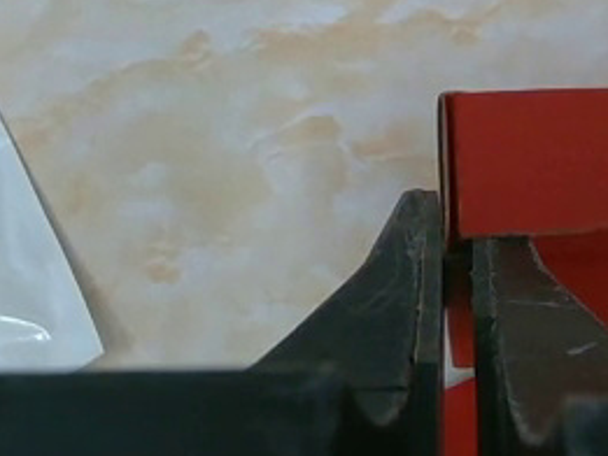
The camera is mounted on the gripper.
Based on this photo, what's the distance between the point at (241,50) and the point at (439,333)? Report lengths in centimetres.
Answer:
13.9 cm
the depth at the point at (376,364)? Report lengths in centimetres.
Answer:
8.2 cm
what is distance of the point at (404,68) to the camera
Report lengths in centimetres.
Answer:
20.9 cm
